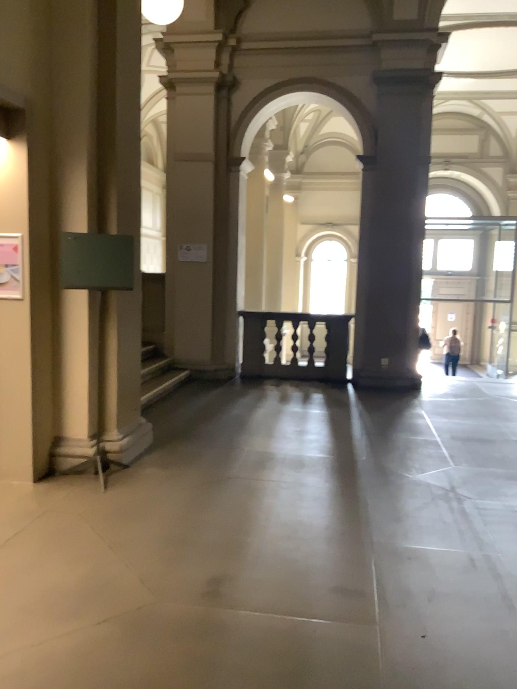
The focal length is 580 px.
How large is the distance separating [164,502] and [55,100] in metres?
2.96

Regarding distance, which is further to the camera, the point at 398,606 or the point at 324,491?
the point at 324,491

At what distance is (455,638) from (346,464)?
2245 mm

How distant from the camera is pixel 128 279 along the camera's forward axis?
4533mm

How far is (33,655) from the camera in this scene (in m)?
2.36

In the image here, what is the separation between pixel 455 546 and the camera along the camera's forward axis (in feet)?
11.1

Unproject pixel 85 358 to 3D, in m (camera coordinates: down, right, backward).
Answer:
(0.11, -1.32, -4.46)

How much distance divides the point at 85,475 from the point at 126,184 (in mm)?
2319

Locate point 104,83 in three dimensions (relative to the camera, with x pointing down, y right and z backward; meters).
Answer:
(-1.95, -1.15, -4.35)

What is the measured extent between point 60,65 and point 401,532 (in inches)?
155

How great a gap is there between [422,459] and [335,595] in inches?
91.3

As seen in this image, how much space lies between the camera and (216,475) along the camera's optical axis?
4446 millimetres

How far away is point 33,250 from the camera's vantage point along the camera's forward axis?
421cm

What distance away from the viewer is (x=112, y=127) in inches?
177

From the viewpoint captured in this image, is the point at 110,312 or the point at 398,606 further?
the point at 110,312

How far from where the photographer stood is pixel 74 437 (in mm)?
4603

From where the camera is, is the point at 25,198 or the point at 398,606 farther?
the point at 25,198

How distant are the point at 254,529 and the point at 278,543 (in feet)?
0.73

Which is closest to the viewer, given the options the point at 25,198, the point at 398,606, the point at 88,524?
the point at 398,606

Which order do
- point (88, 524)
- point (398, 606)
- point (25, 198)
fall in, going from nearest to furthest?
point (398, 606), point (88, 524), point (25, 198)

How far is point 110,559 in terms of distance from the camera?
3.12 metres

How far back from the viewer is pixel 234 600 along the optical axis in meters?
2.77

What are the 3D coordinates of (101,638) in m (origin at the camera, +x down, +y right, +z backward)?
(1.24, -0.66, -2.47)
